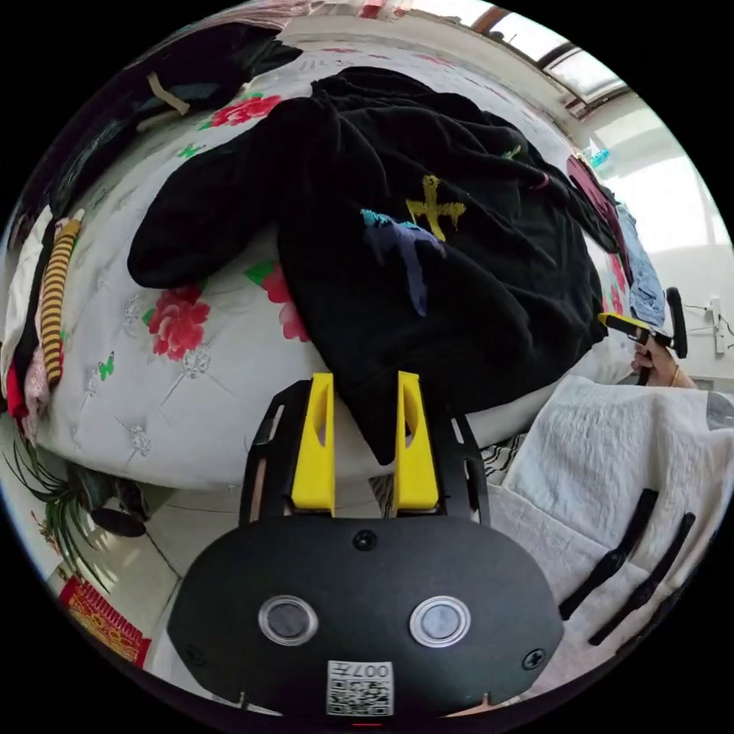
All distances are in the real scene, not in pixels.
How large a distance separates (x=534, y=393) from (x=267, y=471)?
0.25m

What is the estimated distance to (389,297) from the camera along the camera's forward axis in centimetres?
17.4

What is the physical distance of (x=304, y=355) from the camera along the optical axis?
166mm

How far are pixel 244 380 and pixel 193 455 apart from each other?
0.09 meters

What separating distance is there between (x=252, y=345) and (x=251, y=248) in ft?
0.30

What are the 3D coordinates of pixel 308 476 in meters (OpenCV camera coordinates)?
(-0.021, 0.035, 0.067)

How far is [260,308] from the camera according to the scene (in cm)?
16.0

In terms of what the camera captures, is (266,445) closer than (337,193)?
Yes

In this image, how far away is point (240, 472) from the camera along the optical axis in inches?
6.17

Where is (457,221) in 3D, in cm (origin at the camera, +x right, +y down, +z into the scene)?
(9.2, -15.7, 17.9)

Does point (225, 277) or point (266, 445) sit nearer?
point (266, 445)

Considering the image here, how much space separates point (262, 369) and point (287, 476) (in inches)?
4.54

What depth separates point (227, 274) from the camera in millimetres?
154

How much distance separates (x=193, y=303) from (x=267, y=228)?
96 millimetres

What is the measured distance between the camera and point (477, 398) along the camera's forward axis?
0.582 ft

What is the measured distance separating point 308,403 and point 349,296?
108mm

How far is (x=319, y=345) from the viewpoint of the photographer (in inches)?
6.42

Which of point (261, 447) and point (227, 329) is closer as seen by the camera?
point (261, 447)

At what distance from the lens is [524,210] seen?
0.678 ft

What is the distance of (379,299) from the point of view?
17.4cm

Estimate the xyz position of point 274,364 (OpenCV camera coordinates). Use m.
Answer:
(-0.075, -0.007, 0.160)
